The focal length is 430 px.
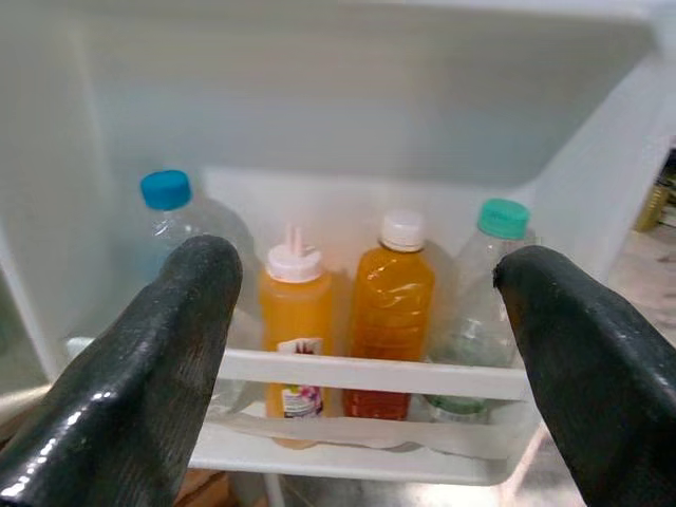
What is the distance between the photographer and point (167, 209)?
26.0 centimetres

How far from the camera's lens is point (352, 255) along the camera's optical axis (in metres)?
0.314

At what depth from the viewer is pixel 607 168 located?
20.3 centimetres

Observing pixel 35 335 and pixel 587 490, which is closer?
pixel 587 490

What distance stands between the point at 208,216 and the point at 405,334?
15.9 cm

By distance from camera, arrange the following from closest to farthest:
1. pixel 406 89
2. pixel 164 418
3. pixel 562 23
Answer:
1. pixel 164 418
2. pixel 562 23
3. pixel 406 89

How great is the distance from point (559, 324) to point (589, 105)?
18.7 centimetres

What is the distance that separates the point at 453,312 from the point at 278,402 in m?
0.139

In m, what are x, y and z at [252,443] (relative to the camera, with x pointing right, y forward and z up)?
(-0.061, 0.310, -0.144)

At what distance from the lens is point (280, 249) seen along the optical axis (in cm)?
28.5

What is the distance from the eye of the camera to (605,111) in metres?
0.203

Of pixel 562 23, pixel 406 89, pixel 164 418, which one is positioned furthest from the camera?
pixel 406 89

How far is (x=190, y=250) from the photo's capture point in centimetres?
8.9

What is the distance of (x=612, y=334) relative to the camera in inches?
2.58

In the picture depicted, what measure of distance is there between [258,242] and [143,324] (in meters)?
0.251

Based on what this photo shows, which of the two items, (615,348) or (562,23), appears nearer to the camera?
(615,348)

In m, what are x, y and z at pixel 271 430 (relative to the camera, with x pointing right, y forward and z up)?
(-0.046, 0.302, -0.131)

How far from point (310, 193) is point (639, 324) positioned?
0.797ft

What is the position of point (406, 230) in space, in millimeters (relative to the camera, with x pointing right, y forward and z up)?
(46, 275, 11)

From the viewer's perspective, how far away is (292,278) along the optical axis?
0.271m

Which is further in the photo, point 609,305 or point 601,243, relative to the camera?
point 601,243

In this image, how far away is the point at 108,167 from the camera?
0.942 feet

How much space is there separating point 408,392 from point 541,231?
0.131 metres
